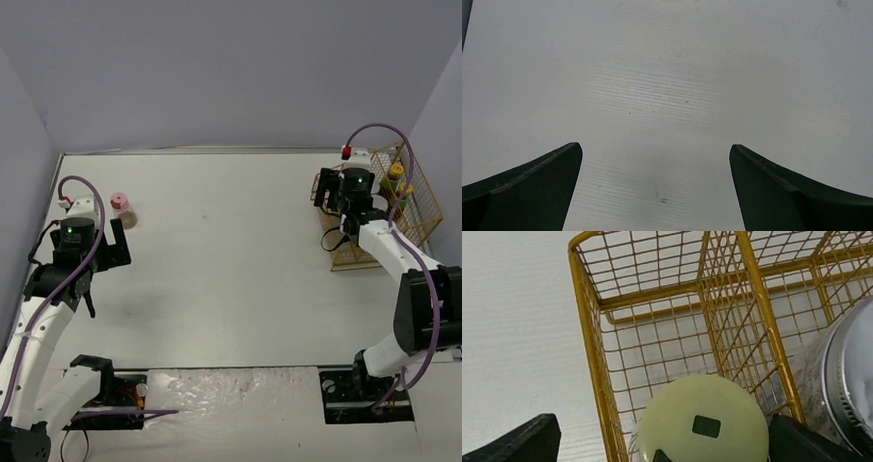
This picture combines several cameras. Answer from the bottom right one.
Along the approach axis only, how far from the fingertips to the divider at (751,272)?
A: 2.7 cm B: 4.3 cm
B: 4.3 cm
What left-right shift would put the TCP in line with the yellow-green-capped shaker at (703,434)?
right: 1.5 cm
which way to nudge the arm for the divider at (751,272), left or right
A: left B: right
B: right
